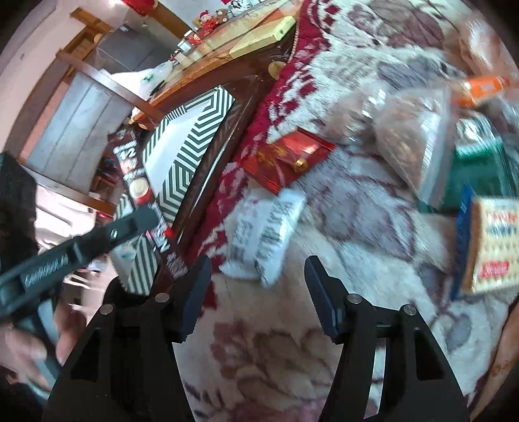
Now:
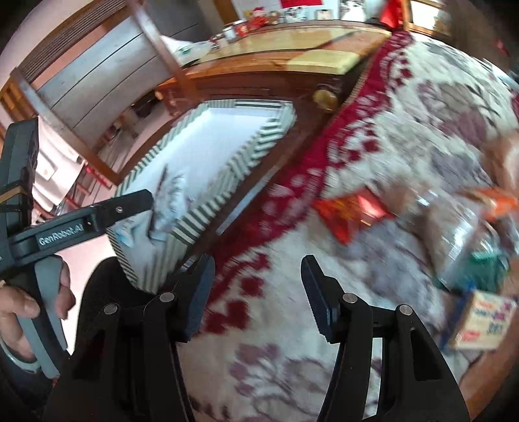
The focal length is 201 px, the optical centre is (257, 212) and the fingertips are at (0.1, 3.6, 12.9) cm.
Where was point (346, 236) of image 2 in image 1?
[278, 184]
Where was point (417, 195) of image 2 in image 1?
[356, 110]
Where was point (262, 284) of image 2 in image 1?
[223, 259]
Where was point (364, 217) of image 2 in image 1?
[293, 158]
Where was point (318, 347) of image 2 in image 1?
[281, 315]
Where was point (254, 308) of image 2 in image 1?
[220, 285]
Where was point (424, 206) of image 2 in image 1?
[367, 117]
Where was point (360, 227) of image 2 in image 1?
[293, 169]
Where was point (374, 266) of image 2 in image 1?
[321, 207]
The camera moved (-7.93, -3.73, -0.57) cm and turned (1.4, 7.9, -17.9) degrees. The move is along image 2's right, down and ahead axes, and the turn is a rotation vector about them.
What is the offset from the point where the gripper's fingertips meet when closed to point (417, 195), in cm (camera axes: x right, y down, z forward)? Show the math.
Match in image 1: (356, 110)
Lens distortion: too large to triangulate
Depth by eye ≈ 15.1 cm
Right of the camera ≈ 15.9 cm
Down from the camera ≈ -1.7 cm
From the fingertips = (right, down, depth) - fingertips = (15.9, -1.7, 15.1) - (0.1, 3.6, 12.9) = (15.8, -5.3, 2.2) cm
Between the fingers? no
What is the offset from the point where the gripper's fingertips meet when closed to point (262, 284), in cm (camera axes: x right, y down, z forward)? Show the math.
Match in image 1: (223, 259)
Lens distortion: small
Without the rotation = (223, 259) rotated by (-1.4, -7.9, 17.9) degrees = (179, 248)
Shift in x = 179 - 262 = -83 px
Pixels from centre = 179 - 257 = -78 px
Depth = (focal length · move right - pixels from centre · move ahead) / shift = (201 · (-7.93) - (-78) · (-0.57)) / (-83) = (-1593.93 - 44.46) / (-83) = -1638.39 / (-83) = 19.7 cm
Right of the camera ≈ 0.5 cm
Down from the camera ≈ 7.3 cm
From the fingertips = (right, down, depth) - fingertips = (0.5, 7.3, 19.7) - (0.1, 3.6, 12.9) = (0.4, 3.7, 6.8) cm
Between the fingers? no
